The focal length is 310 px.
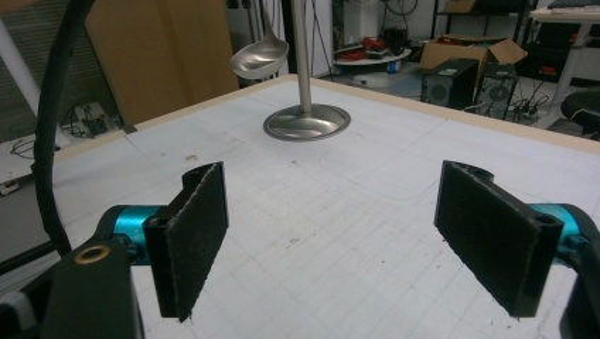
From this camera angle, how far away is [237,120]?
0.56 m

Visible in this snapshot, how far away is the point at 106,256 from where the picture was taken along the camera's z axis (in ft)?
0.20

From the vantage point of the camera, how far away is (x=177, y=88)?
188.4 centimetres

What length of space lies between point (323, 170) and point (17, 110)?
2.56m

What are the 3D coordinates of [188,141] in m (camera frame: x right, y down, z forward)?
(-0.182, -0.045, 0.503)

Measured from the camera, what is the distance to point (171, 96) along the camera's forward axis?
188.2cm

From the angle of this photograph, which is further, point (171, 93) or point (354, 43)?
point (354, 43)

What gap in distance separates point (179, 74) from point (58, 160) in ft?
5.00

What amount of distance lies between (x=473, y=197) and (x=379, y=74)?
3.19m

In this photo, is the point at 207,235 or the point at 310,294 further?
the point at 310,294

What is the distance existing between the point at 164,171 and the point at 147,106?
161.1cm

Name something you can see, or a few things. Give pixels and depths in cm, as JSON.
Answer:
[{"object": "post", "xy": [307, 122], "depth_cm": 50.2}]

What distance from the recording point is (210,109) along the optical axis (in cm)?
62.2

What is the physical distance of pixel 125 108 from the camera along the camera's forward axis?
174.5cm

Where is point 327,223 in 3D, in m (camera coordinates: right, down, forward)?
(0.028, 0.055, 0.309)

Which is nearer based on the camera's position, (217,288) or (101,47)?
(217,288)

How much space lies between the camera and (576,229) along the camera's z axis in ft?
0.23

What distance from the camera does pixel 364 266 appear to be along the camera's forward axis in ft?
0.85
